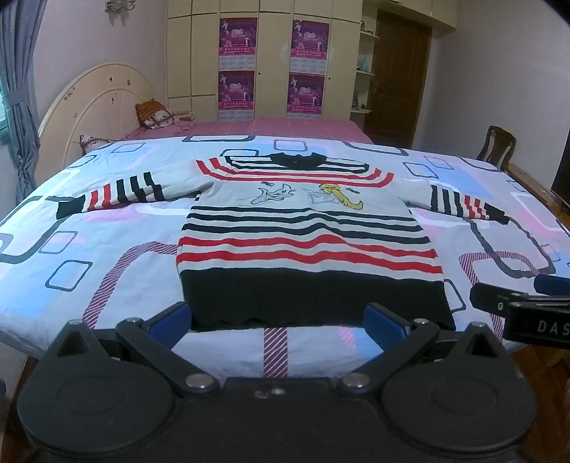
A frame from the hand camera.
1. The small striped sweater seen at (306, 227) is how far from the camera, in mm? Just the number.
406
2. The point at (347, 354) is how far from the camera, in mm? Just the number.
243
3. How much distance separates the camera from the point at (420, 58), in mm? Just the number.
2097
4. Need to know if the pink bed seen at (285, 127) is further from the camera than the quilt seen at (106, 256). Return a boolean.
True
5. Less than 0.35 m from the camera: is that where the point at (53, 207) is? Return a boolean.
False
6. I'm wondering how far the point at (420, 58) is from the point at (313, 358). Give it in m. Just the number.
3.259
